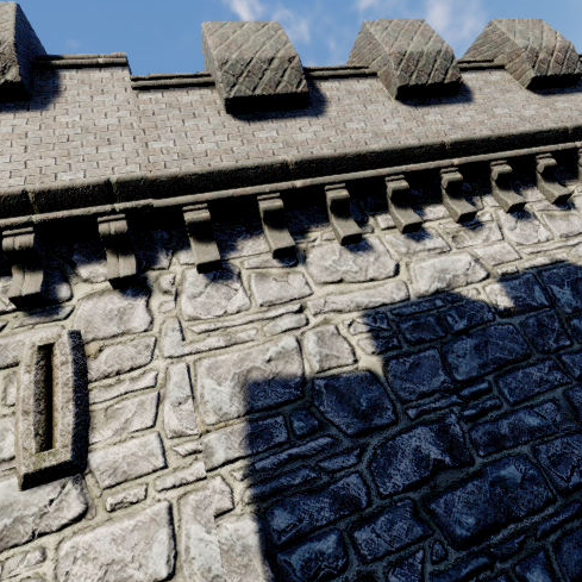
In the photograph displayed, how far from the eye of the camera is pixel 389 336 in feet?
15.5

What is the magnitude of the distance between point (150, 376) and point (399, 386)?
280 centimetres

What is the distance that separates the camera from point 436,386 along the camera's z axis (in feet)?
14.4

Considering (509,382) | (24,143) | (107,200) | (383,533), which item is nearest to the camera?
(383,533)

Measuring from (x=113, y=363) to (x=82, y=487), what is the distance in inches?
47.8

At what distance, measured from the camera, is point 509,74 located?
7.62m

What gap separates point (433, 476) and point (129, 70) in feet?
24.5

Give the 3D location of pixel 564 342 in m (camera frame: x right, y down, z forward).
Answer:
(3.70, 0.69, 4.80)

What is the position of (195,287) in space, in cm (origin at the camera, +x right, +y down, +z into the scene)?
(-118, -4, 497)

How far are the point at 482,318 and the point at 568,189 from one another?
10.9ft

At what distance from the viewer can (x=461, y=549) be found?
11.5 ft

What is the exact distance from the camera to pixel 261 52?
6.22 metres

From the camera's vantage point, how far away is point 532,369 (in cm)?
456

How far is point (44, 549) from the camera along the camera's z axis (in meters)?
3.42

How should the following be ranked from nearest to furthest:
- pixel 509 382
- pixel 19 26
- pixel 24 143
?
pixel 509 382
pixel 24 143
pixel 19 26

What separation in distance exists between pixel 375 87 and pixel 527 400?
582 cm

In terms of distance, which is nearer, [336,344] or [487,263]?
[336,344]

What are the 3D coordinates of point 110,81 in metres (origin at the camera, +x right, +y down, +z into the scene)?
(-2.79, -3.27, 6.32)

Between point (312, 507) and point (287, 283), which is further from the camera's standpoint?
point (287, 283)

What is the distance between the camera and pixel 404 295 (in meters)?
5.07

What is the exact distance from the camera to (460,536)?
3559 millimetres

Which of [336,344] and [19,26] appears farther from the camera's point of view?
[19,26]

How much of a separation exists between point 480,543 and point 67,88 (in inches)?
315
